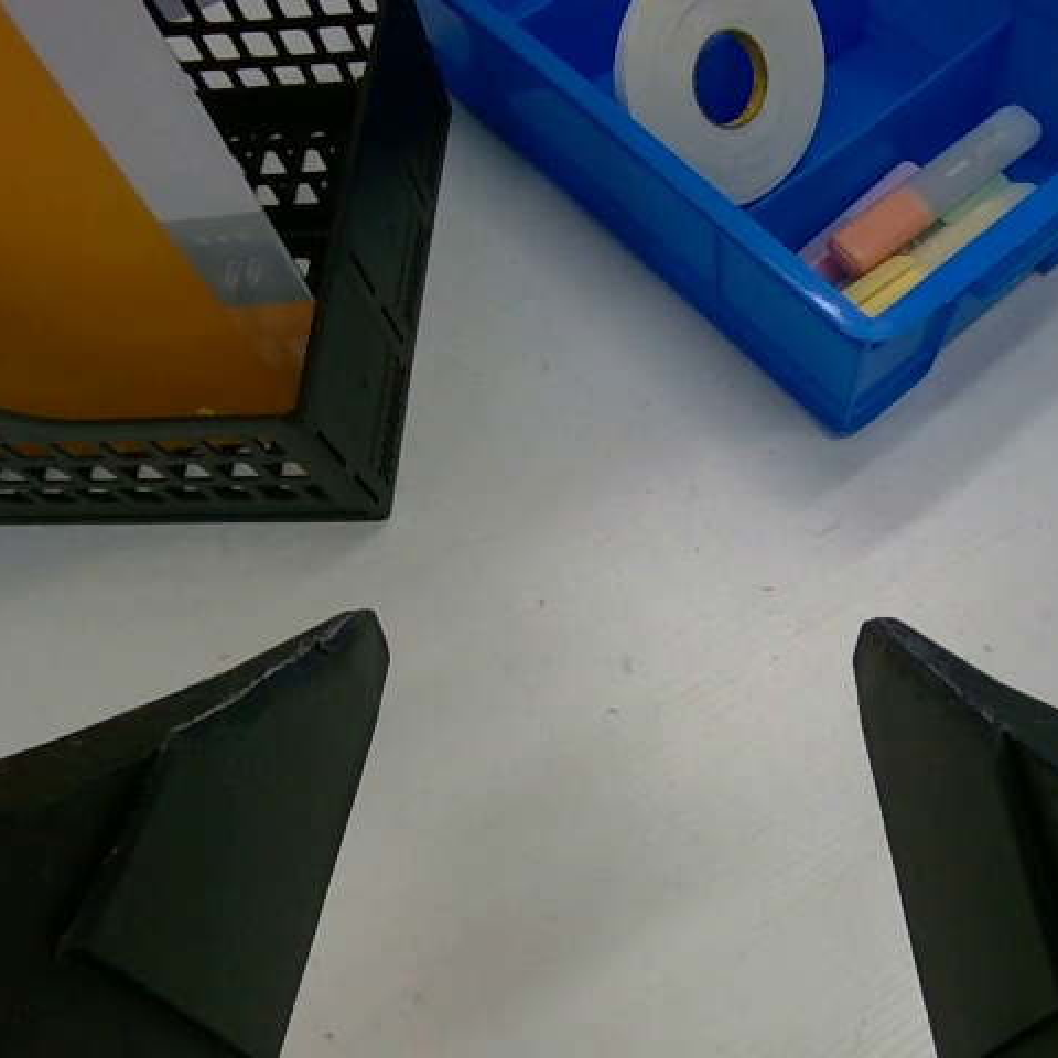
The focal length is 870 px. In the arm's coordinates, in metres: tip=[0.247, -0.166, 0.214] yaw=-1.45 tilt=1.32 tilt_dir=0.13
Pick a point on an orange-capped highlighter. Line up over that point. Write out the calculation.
Orange-capped highlighter: pixel (1008, 133)
Spot straight below the gripper: (666, 801)
Offset right in the image ≈ 0.160 m
Offset up in the image ≈ 0.285 m
Image right, in the arm's axes = (cos(yaw), sin(yaw)) = (cos(-1.45), sin(-1.45)) = (0.121, -0.993)
Image up, in the arm's axes = (-sin(yaw), cos(yaw)) = (0.993, 0.121)
Move = offset right × image right + offset up × image up = 0.160 × (0.121, -0.993) + 0.285 × (0.993, 0.121) = (0.302, -0.124) m
New position = tip + move = (0.247, -0.166) + (0.302, -0.124) = (0.549, -0.290) m
Length of the move = √(0.302² + (-0.124)²) = 0.326 m
Lined up already (within 0.02 m)? 0.326 ≥ 0.02, so no
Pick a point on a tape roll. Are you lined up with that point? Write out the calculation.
Tape roll: pixel (748, 153)
Spot straight below the gripper: (666, 801)
Offset right in the image ≈ 0.043 m
Offset up in the image ≈ 0.288 m
Image right, in the arm's axes = (cos(yaw), sin(yaw)) = (cos(-1.45), sin(-1.45)) = (0.121, -0.993)
Image up, in the arm's axes = (-sin(yaw), cos(yaw)) = (0.993, 0.121)
Move = offset right × image right + offset up × image up = 0.043 × (0.121, -0.993) + 0.288 × (0.993, 0.121) = (0.291, -0.008) m
New position = tip + move = (0.247, -0.166) + (0.291, -0.008) = (0.538, -0.174) m
Length of the move = √(0.291² + (-0.008)²) = 0.291 m
Lined up (within 0.02 m)? 0.291 ≥ 0.02, so no
